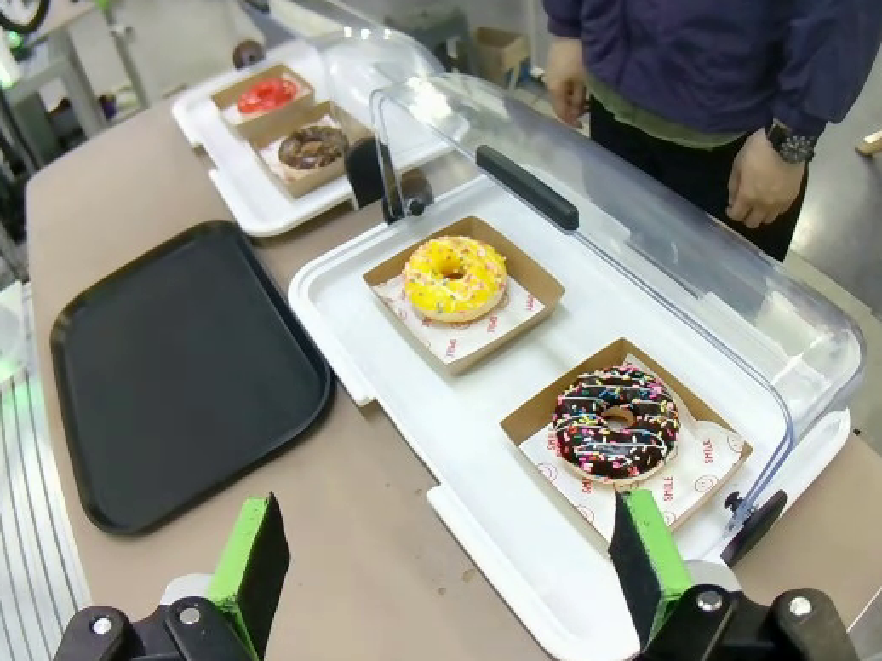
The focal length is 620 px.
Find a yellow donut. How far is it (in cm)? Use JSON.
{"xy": [455, 275], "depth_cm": 58.4}
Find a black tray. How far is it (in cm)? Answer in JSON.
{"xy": [189, 375], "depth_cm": 58.6}
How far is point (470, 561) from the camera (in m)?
0.43
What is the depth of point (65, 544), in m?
0.51
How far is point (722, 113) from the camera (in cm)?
58.9
